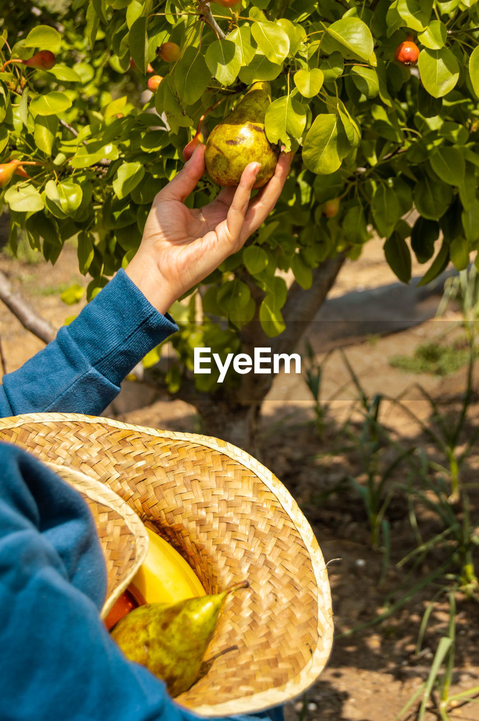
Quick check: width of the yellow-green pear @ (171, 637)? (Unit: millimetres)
68 mm
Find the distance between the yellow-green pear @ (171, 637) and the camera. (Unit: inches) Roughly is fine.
31 in
